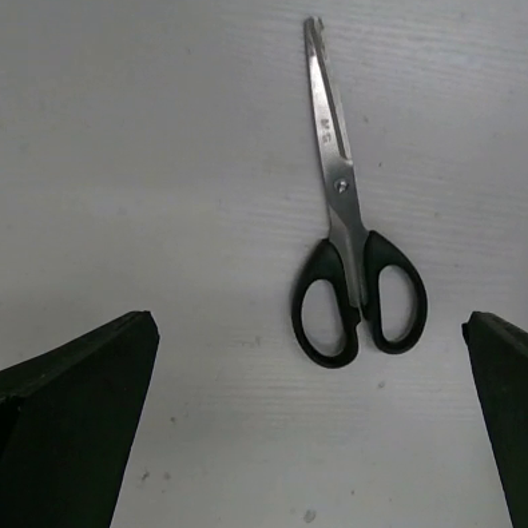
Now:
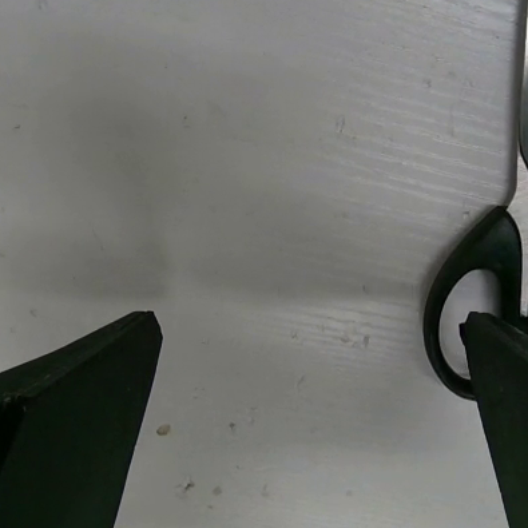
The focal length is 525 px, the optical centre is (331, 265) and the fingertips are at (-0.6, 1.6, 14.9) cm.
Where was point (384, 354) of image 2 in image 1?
[272, 349]
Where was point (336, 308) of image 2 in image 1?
[234, 320]
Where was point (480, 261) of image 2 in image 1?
[319, 274]
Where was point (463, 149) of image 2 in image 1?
[295, 207]
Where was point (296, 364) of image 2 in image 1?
[213, 364]
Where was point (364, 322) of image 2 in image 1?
[254, 328]
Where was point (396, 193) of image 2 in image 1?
[260, 239]
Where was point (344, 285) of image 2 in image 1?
[237, 304]
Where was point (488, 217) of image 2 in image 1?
[319, 246]
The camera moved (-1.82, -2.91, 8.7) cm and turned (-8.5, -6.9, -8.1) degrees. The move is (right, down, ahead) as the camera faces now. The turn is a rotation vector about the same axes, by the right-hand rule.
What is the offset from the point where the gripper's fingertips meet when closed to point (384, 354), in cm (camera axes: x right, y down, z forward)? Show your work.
Match in image 1: (272, 349)
Lens distortion: small
Corrected for the turn = (272, 349) rotated by (8.5, 6.9, 8.1) degrees = (330, 266)
Shift in y = 266 − 354 = -88 px
Pixels from centre = 266 − 265 = 1 px
Depth = (focal length × move down − pixels from centre × move ahead) ÷ shift = (525 × (-2.91) − 1 × 8.7) ÷ (-88) = (-1527.75 − 8.7) ÷ (-88) = -1536.45 ÷ (-88) = 17.5 cm
Right of the camera = (x − centre x) × depth ÷ focal length = (384 − 331) × 17.5 ÷ 525 = 1.8 cm
Down from the camera = (y − centre y) × depth ÷ focal length = (354 − 265) × 17.5 ÷ 525 = 3.0 cm
Offset = (right, down, depth) − fingertips = (1.8, 3.0, 17.5) − (-0.6, 1.6, 14.9) = (2.4, 1.4, 2.6) cm
Between the fingers? no
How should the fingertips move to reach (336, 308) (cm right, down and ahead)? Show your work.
Match in image 1: (234, 320)
Lens distortion: small
Corrected for the turn = (234, 320) rotated by (8.5, 6.9, 8.1) degrees = (297, 232)
Shift in y = 232 − 308 = -76 px
Pixels from centre = 232 − 265 = -33 px
Depth = (focal length × move down − pixels from centre × move ahead) ÷ shift = (525 × (-2.91) − (-33) × 8.7) ÷ (-76) = (-1527.75 − (-287.1)) ÷ (-76) = -1240.65 ÷ (-76) = 16.3 cm
Right of the camera = (x − centre x) × depth ÷ focal length = (336 − 331) × 16.3 ÷ 525 = 0.2 cm
Down from the camera = (y − centre y) × depth ÷ focal length = (308 − 265) × 16.3 ÷ 525 = 1.3 cm
Offset = (right, down, depth) − fingertips = (0.2, 1.3, 16.3) − (-0.6, 1.6, 14.9) = (0.8, -0.3, 1.4) cm
Between the fingers? maybe
